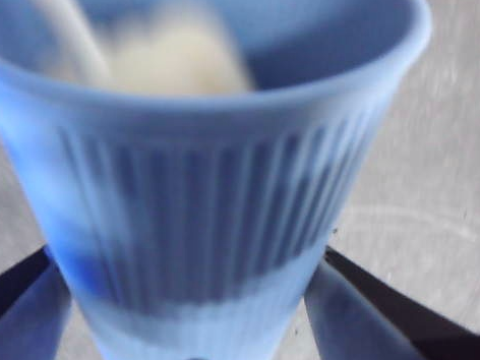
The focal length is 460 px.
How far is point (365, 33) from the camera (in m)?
0.09
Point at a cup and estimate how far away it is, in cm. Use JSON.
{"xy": [193, 179], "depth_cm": 6.5}
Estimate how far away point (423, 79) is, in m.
0.37
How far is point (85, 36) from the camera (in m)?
0.10
